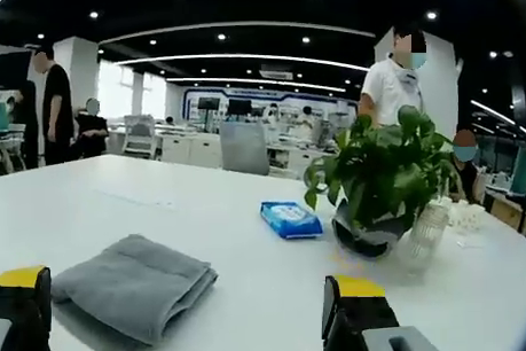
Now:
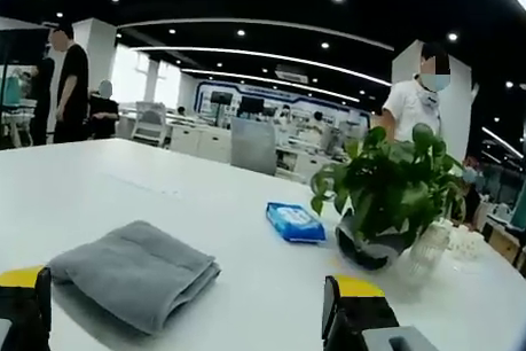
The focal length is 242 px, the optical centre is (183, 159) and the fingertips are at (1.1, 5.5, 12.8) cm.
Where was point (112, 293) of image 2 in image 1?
[110, 307]
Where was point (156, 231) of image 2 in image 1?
[150, 243]
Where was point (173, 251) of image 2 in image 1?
[168, 261]
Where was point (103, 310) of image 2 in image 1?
[102, 324]
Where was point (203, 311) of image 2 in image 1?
[202, 317]
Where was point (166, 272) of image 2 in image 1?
[162, 282]
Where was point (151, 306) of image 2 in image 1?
[148, 316]
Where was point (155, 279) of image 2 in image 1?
[150, 290]
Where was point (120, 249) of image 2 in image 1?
[116, 265]
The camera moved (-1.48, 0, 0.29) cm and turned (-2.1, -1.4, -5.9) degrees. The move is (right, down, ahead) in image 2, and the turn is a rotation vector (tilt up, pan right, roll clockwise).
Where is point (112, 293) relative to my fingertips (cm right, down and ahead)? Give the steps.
Match in image 1: (110, 307)
Lens distortion: too large to triangulate
Depth ~ 22.2 cm
Right of the camera ~ -7.5 cm
Down from the camera ~ 14.2 cm
Offset = (right, down, depth) - fingertips = (-7.5, 14.2, 22.2) - (1.1, 5.5, 12.8) = (-8.6, 8.7, 9.4) cm
Between the fingers? no
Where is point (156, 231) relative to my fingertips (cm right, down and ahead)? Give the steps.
Match in image 1: (150, 243)
Lens distortion: small
Corrected for the turn = (150, 243) rotated by (2.1, 1.4, 5.9) degrees = (148, 229)
Disparity in x = 148 - 156 = -8 px, too small to triangulate
Depth ~ 36.6 cm
Right of the camera ~ -4.2 cm
Down from the camera ~ 11.2 cm
Offset = (right, down, depth) - fingertips = (-4.2, 11.2, 36.6) - (1.1, 5.5, 12.8) = (-5.3, 5.7, 23.8) cm
Between the fingers? no
